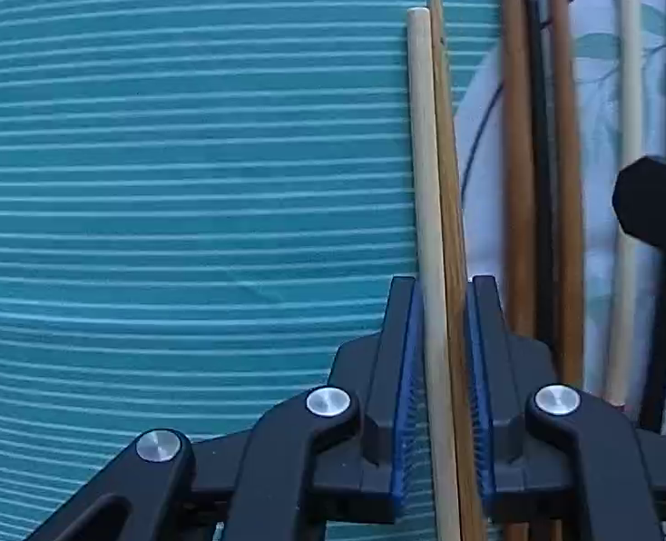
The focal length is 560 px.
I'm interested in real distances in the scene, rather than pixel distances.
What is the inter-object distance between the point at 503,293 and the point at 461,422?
33 millimetres

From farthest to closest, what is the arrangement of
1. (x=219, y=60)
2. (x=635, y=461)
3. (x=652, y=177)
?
(x=219, y=60)
(x=652, y=177)
(x=635, y=461)

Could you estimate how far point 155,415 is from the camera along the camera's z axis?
129mm

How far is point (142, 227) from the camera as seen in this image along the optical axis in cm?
12.4

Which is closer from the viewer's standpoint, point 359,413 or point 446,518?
point 359,413

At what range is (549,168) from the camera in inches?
4.83

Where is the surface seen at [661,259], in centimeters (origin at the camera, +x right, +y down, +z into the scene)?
(8.4, 0.0, 12.8)

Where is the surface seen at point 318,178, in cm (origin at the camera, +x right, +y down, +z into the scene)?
(-0.3, -2.0, 12.4)

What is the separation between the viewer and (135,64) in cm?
12.0

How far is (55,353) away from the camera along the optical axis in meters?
0.13

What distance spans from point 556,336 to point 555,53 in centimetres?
7.0

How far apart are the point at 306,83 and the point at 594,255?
82 mm

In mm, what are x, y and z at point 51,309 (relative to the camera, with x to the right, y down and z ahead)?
(-70, 13, 126)

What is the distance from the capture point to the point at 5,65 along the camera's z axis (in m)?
0.12

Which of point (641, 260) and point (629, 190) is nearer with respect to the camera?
point (629, 190)

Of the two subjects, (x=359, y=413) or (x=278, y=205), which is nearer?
(x=359, y=413)

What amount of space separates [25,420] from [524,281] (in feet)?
0.43

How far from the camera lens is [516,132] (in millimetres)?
122

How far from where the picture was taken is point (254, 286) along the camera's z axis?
0.414 feet

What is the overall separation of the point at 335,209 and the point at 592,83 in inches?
2.83

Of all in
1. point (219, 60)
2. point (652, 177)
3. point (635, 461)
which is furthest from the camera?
point (219, 60)

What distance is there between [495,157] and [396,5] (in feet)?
0.14

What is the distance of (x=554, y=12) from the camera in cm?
11.9
